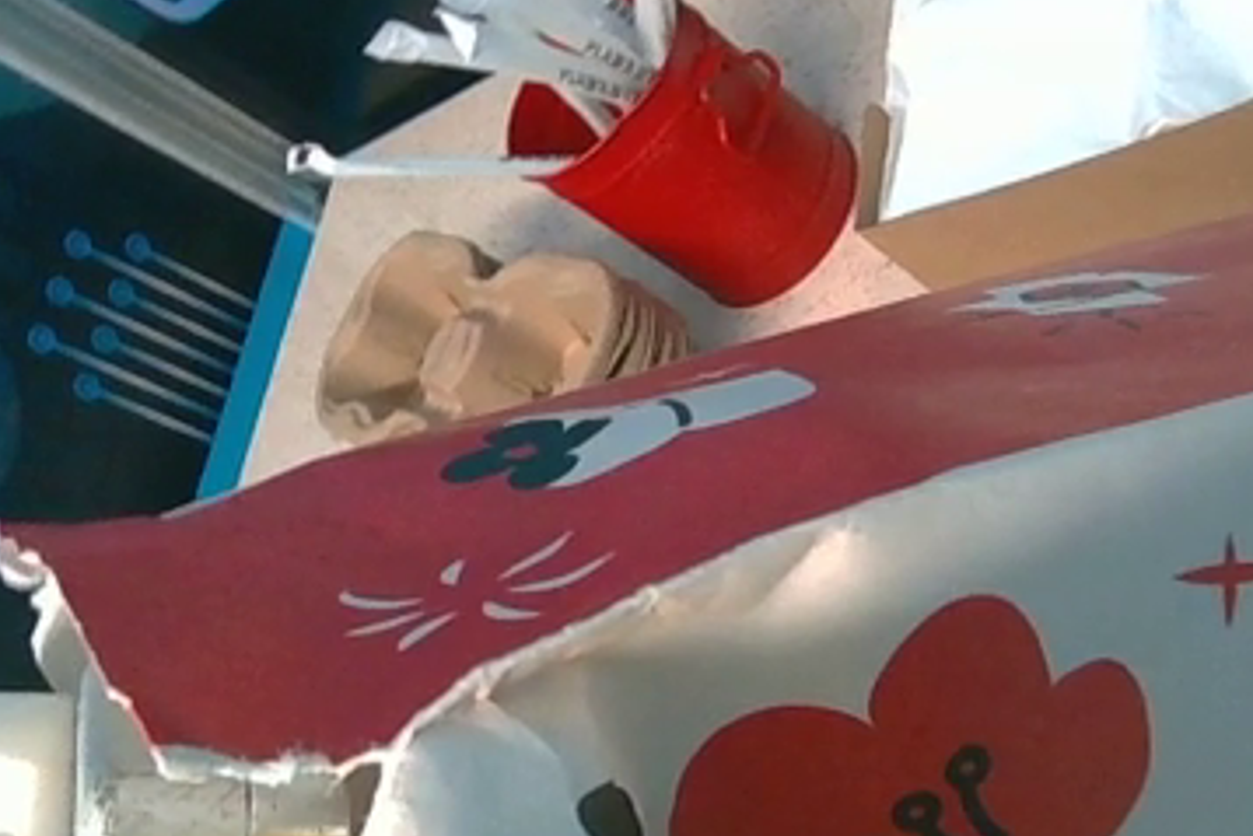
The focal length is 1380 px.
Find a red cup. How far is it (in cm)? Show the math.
Location: (719, 173)
Edge pixels: (631, 238), (751, 54)
Apparent span = √((751 − 631)² + (238 − 54)²) = 220 px
True span ≈ 8.6 cm
Distance = focal length × true span ÷ apparent span = 1380 × 8.6 ÷ 220 = 53.9 cm
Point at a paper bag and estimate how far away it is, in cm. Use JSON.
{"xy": [1209, 631], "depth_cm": 11.2}
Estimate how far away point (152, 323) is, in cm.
96.8
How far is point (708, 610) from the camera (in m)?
0.092
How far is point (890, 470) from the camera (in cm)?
10.4
